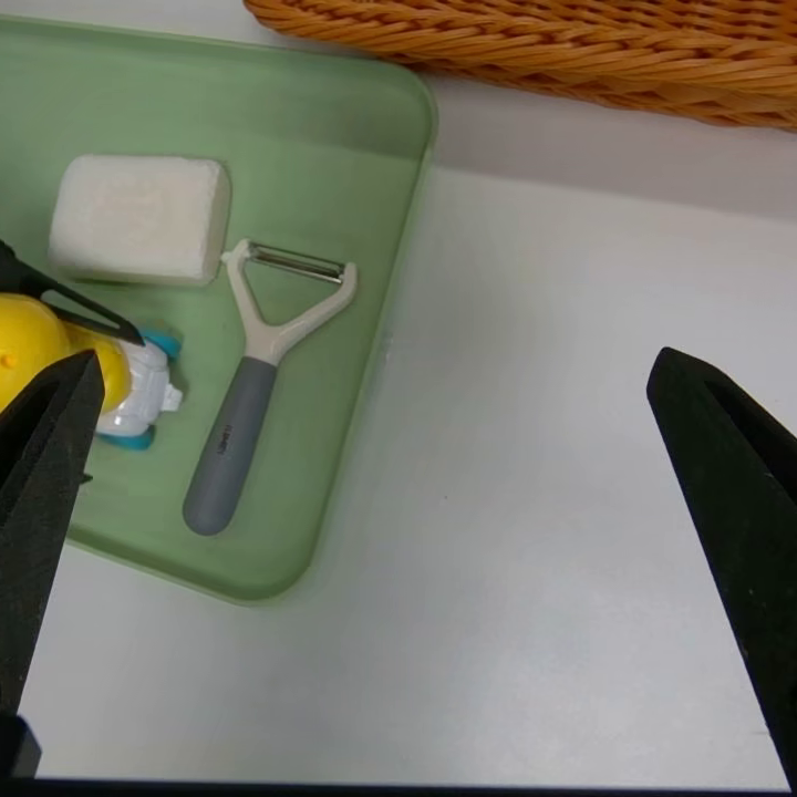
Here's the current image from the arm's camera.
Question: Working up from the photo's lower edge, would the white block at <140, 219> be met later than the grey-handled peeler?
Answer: yes

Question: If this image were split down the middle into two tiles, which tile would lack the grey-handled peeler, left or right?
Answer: right

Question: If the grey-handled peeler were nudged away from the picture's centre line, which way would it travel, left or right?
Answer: left

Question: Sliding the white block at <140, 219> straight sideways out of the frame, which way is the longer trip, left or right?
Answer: right

